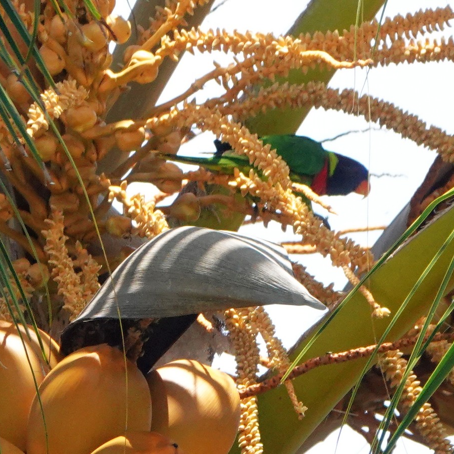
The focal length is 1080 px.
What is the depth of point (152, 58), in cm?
158.7
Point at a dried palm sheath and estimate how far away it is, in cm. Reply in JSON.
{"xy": [182, 289], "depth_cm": 132.4}
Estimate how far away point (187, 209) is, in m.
1.682
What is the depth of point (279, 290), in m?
1.302
